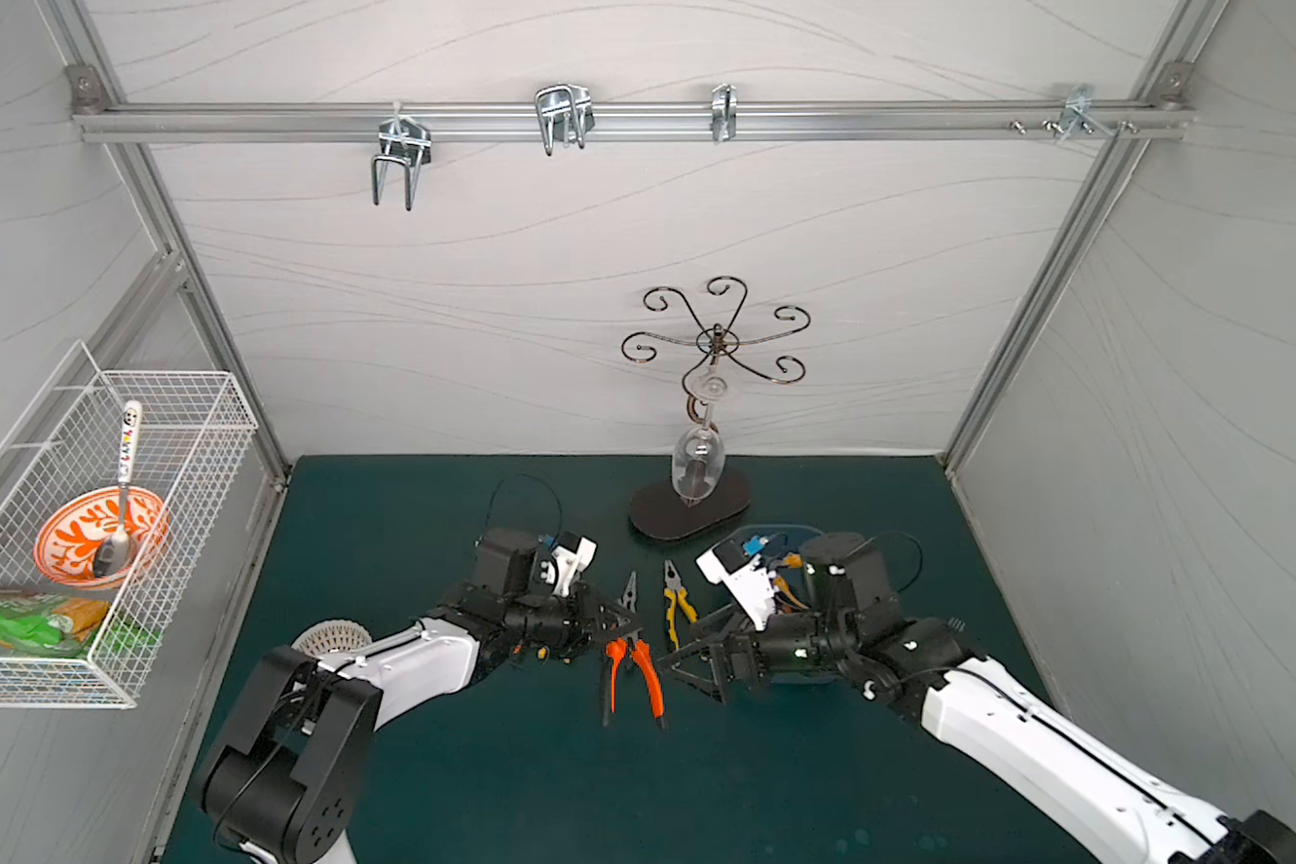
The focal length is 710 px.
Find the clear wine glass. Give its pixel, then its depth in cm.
(699, 459), 98.0 cm
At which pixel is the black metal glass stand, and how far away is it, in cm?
(659, 515), 115.2 cm
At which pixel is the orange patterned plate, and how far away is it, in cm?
(66, 541), 68.4 cm
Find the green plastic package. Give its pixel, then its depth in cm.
(78, 625), 56.9 cm
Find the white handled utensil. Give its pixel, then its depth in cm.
(123, 541), 68.4 cm
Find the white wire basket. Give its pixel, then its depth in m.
(67, 562), 0.677 m
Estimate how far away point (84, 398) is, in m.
0.752
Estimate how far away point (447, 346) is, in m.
1.101
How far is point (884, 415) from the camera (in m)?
1.212
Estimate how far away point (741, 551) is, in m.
0.688
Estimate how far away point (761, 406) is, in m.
1.208
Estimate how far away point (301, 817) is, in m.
0.467
